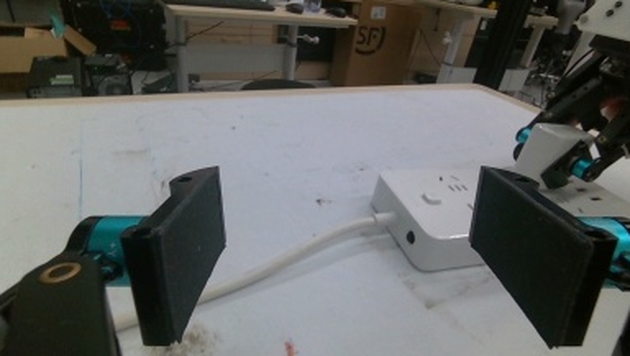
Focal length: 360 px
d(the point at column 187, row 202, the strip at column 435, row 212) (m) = 0.21
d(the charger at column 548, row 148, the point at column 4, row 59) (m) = 2.48
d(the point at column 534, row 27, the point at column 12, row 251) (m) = 2.96
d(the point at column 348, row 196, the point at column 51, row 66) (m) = 1.61
